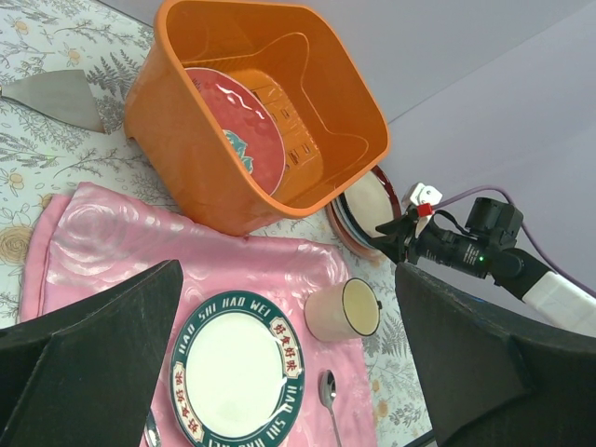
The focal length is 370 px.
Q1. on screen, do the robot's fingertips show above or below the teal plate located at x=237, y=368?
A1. above

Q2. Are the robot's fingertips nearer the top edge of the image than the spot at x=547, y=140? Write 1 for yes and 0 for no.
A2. 0

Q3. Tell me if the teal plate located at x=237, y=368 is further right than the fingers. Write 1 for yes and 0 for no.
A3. 0

